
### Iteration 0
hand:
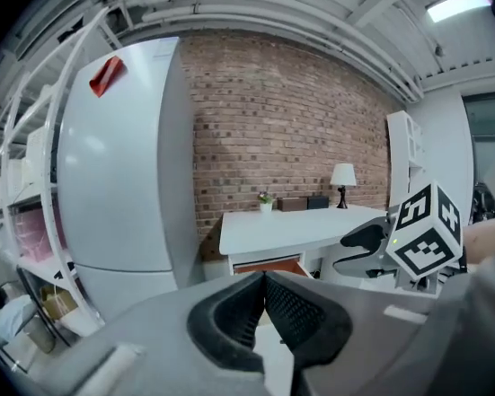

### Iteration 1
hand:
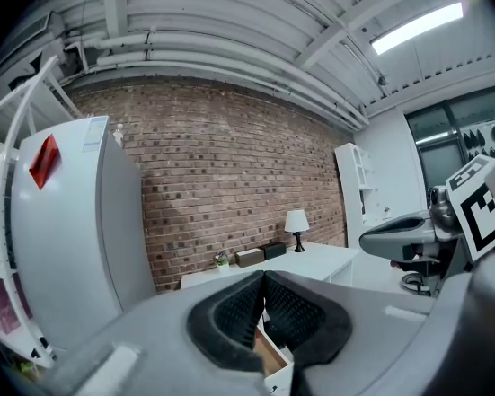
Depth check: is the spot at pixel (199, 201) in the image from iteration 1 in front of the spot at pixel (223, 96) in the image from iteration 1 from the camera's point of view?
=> yes
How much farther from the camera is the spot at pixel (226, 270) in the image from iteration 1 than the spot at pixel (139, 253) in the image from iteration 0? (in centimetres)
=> 51.6 centimeters
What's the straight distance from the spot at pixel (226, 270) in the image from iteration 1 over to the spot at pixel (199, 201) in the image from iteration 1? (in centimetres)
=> roughly 55.1 centimeters
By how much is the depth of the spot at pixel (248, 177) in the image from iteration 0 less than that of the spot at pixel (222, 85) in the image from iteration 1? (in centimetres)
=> 22.9 centimeters
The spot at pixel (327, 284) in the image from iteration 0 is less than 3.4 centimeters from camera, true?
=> no
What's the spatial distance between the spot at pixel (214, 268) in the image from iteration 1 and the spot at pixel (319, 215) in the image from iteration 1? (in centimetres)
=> roughly 131.7 centimeters
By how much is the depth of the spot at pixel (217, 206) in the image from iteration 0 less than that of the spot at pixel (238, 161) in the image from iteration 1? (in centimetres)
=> 18.4 centimeters
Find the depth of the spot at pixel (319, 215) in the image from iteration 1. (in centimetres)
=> roughly 153.1 centimeters
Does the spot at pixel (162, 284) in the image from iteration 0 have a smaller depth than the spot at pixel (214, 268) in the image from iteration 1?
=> yes
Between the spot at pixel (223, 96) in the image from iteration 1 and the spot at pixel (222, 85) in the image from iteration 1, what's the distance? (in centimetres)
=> roughly 17.5 centimeters
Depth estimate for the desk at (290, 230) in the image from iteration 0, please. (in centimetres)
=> roughly 60.4 centimeters
